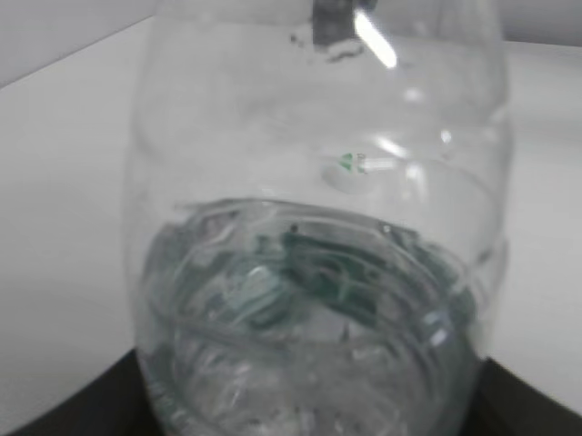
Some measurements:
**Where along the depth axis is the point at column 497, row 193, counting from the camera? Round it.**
0.30 m

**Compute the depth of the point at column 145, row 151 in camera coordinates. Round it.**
0.33 m

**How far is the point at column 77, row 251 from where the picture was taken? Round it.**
0.23 m

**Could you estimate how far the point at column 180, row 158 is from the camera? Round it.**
0.32 m

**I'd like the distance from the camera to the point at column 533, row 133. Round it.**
0.36 m

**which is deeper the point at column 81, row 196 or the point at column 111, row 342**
the point at column 81, row 196

